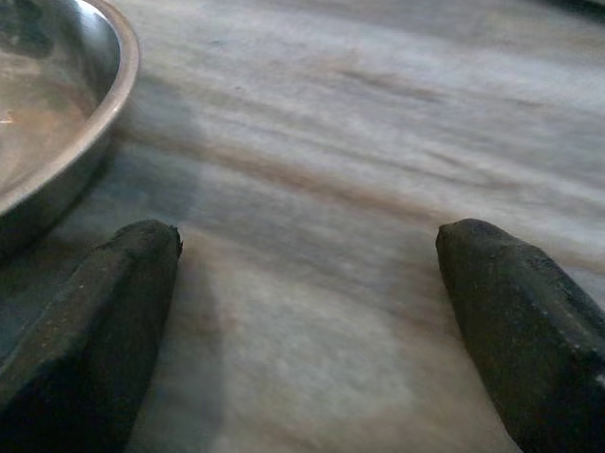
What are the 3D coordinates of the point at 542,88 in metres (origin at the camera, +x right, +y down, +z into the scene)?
(0.092, -0.053, 0.150)

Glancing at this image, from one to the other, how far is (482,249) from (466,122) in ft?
0.241

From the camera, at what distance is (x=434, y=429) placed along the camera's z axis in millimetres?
77

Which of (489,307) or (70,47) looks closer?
(489,307)

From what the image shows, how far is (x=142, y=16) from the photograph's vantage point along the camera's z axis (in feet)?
0.577

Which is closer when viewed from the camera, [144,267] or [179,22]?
[144,267]

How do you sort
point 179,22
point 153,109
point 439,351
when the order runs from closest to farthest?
point 439,351 < point 153,109 < point 179,22

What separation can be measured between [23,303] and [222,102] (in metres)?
0.086

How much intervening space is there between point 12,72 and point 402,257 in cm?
14.5

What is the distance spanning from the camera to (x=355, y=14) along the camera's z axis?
0.605ft

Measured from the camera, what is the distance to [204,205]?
110 millimetres

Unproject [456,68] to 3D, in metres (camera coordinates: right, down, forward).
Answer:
(0.062, -0.063, 0.156)

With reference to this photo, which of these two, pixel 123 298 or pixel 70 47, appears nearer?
pixel 123 298

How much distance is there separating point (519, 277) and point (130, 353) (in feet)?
0.222

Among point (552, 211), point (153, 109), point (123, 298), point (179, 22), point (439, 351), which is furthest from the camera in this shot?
point (179, 22)

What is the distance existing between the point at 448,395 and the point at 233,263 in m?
0.057

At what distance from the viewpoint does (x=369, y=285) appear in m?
0.096

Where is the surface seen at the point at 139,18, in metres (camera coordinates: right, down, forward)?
(-0.073, -0.094, 0.175)

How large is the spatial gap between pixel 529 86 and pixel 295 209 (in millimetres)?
110

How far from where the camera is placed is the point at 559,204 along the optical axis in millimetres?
114

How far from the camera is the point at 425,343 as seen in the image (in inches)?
3.45

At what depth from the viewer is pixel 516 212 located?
0.113 meters

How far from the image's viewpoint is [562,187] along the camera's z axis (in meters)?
0.118
